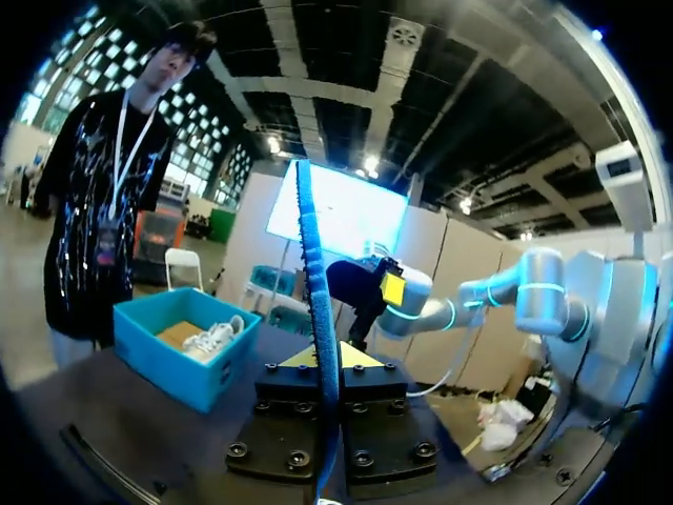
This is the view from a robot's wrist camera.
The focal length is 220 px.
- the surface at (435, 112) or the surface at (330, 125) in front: surface at (435, 112)
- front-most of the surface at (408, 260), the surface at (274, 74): surface at (408, 260)
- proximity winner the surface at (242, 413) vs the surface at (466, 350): surface at (242, 413)
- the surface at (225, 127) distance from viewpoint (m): 6.4
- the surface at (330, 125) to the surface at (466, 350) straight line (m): 6.0
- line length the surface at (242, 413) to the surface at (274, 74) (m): 6.0
